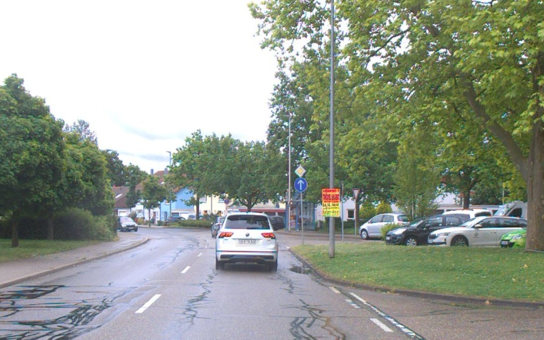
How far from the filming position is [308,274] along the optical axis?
2225 centimetres

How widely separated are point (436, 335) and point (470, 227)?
21.9 meters

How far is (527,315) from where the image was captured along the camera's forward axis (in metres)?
13.2

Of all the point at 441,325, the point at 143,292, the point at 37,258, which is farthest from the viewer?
the point at 37,258

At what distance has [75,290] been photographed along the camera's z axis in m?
16.9

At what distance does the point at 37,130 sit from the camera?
26.5 meters

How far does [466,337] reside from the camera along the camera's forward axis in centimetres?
1066

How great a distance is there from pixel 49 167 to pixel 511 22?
1687 centimetres

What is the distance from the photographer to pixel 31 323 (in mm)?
11917

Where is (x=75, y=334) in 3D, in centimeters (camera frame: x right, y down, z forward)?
(-270, 214, 1079)

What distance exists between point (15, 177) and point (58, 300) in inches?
445

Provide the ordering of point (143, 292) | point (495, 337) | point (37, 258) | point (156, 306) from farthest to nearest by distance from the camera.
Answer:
point (37, 258), point (143, 292), point (156, 306), point (495, 337)

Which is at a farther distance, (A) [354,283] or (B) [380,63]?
(B) [380,63]

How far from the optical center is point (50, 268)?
23.2 metres

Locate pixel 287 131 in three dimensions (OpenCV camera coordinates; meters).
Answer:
(1.22, -2.89, 63.46)

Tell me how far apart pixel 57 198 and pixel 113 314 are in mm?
21508

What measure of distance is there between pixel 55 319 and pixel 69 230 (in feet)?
104

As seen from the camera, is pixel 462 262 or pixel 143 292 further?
pixel 462 262

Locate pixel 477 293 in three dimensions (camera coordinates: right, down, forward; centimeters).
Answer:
(408, 233, 1572)

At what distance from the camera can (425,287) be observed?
1657cm

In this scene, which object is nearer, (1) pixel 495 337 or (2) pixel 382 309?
(1) pixel 495 337

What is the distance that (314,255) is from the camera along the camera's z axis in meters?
27.2

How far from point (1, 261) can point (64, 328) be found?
48.5 ft
